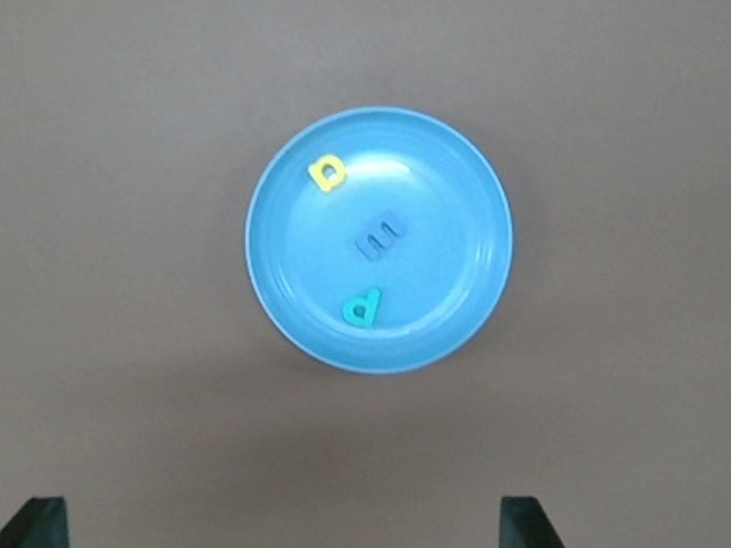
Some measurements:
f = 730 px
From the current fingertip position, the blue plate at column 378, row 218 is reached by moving 4.4 cm to the right, 4.2 cm up and 39.8 cm forward.
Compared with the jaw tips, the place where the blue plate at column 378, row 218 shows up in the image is higher.
